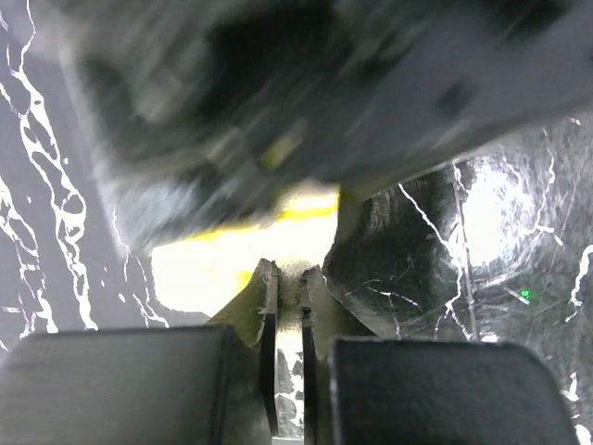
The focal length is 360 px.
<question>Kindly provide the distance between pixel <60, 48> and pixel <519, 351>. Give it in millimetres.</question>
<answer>~244 millimetres</answer>
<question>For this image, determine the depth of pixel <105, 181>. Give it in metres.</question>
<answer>~0.196 metres</answer>
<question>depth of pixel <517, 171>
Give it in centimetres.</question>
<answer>~13.3 centimetres</answer>
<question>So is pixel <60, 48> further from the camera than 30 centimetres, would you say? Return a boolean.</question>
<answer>False</answer>
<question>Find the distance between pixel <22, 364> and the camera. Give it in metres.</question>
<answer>~0.032 metres</answer>
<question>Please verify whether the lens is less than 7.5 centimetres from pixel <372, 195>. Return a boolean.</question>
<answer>False</answer>
